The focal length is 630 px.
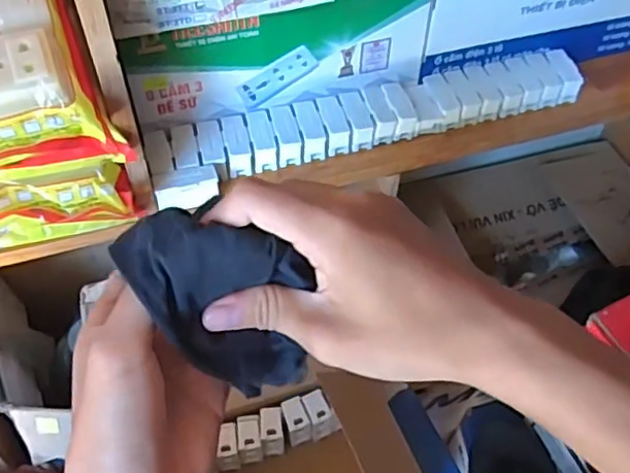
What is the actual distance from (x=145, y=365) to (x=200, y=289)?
0.130 feet

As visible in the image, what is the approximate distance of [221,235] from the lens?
0.279 meters

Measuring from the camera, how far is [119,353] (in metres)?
0.266

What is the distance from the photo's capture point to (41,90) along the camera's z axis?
409mm

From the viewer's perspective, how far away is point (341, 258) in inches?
10.54

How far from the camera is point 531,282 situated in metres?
0.923

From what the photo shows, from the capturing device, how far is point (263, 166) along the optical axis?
58.3 centimetres

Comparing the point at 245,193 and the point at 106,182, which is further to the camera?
the point at 106,182

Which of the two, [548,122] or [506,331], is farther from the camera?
[548,122]

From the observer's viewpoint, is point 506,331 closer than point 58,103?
Yes

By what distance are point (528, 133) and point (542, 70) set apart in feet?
0.274

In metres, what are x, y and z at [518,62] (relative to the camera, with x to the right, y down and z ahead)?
(0.214, -0.183, 0.658)

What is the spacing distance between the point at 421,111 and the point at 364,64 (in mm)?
71

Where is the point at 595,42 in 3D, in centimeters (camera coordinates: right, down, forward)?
(30.9, -21.4, 68.7)

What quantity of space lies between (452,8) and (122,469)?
49.0 cm

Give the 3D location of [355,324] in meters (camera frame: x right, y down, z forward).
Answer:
(0.018, 0.038, 0.277)

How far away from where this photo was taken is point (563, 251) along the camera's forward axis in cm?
96.4

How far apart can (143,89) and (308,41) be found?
0.486 feet

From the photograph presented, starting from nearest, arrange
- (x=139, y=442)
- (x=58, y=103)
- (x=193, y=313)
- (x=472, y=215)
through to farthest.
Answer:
(x=139, y=442) < (x=193, y=313) < (x=58, y=103) < (x=472, y=215)

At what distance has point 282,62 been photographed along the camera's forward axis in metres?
0.565

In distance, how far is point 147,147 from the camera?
56.0cm

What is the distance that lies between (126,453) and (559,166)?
904 millimetres

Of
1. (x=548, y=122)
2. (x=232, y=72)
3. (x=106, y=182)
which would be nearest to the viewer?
(x=106, y=182)
